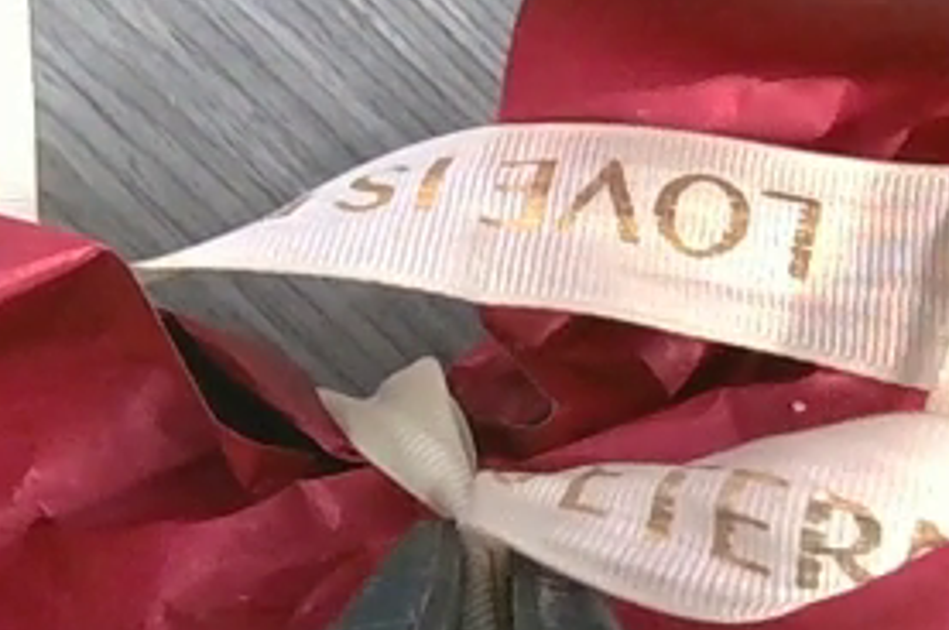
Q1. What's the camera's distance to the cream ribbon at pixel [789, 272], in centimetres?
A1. Approx. 12.7 centimetres

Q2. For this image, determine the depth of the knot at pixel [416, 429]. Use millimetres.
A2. Approx. 141 millimetres

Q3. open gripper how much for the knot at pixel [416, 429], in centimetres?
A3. Approx. 1.1 centimetres

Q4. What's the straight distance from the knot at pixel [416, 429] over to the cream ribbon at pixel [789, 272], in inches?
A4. Approx. 1.6 inches

